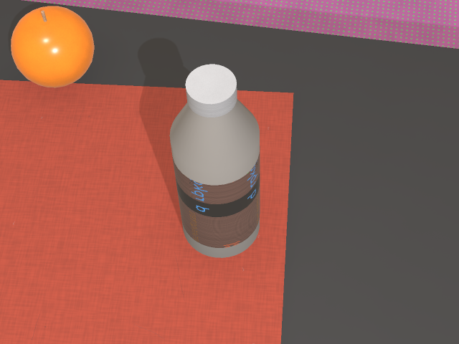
Q1. Is the bottle at <216, 165> located more distant from the camera compared to pixel <71, 61>? Answer yes or no.
A1. no

Q2. Let me check the distance from pixel <191, 133> to pixel <116, 227>.
A2. 0.148m

Q3. Along the viewing direction, how far away is pixel <396, 85>?
A3. 0.725m

Q4. What depth would a depth sensor at the camera report for pixel <133, 269>?
A4. 0.637m

